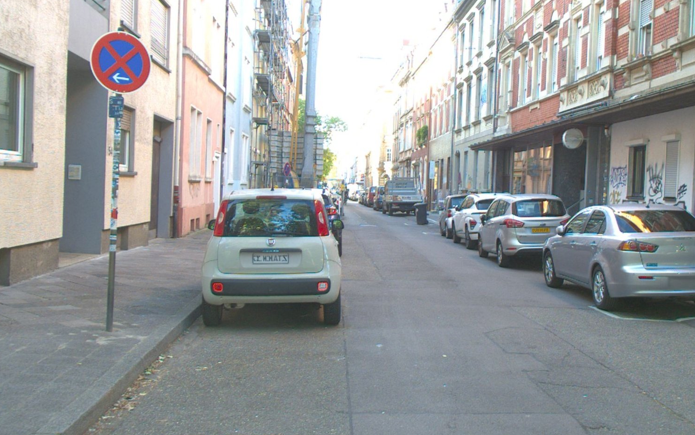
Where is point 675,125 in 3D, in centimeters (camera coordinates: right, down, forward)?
(758, -203, 1706)

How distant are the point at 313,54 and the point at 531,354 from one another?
1362 inches

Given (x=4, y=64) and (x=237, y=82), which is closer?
(x=4, y=64)

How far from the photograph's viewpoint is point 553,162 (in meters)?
24.9

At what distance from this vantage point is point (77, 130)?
1406 cm

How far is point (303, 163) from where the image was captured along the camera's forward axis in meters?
40.9

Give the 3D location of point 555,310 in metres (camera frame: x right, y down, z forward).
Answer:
(2.95, 1.25, 10.52)

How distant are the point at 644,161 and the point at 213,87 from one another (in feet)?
47.7

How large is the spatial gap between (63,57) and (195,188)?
36.7 ft

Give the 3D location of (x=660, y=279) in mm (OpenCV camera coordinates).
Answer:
(4246, 806, 10038)

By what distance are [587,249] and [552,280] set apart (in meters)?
2.23

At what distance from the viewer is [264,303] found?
8.43 metres

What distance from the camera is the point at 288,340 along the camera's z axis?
8.09 meters

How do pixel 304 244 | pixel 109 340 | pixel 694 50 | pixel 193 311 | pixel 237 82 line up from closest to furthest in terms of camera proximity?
pixel 109 340
pixel 304 244
pixel 193 311
pixel 694 50
pixel 237 82

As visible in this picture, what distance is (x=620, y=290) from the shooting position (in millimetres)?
10393

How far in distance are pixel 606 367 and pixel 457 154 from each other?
133 feet

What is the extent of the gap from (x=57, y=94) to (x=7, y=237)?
2556mm

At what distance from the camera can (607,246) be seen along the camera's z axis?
35.6 feet

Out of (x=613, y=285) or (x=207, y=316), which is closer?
(x=207, y=316)

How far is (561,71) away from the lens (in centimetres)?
2591

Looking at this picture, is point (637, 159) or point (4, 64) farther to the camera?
point (637, 159)

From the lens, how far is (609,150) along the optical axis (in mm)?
20932

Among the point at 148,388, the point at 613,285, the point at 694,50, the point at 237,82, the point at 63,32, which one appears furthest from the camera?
the point at 237,82
